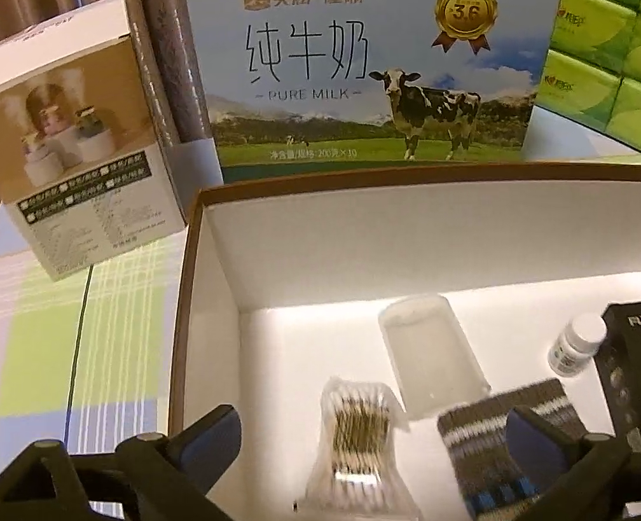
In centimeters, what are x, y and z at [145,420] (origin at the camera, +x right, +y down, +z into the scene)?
(-11.8, 10.3, 28.8)

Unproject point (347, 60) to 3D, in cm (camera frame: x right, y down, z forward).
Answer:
(1.7, -15.1, 33.4)

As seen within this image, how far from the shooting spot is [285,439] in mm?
275

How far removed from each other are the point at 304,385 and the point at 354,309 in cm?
6.6

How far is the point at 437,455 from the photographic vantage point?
0.857ft

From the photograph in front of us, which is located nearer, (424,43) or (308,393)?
(308,393)

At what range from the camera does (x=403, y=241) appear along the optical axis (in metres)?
0.29

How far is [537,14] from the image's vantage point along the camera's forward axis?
0.955 feet

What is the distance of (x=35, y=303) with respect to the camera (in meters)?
0.36

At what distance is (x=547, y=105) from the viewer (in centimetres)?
49.2

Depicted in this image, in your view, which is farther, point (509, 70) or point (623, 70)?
point (623, 70)

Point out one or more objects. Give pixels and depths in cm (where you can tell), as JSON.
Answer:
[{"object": "clear plastic cup", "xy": [432, 357]}, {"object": "small white product box", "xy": [69, 147], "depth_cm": 29.4}, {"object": "blue milk carton", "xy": [374, 65], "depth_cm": 33.6}, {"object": "small white bottle", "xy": [575, 345], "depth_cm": 26.2}]

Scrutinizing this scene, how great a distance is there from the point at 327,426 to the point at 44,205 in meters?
0.26

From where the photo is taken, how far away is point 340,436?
0.25m

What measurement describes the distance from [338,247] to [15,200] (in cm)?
24.2

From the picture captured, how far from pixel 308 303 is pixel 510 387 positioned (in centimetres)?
15.0

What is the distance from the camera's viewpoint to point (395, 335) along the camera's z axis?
30.5cm

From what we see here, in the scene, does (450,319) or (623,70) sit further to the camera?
(623,70)
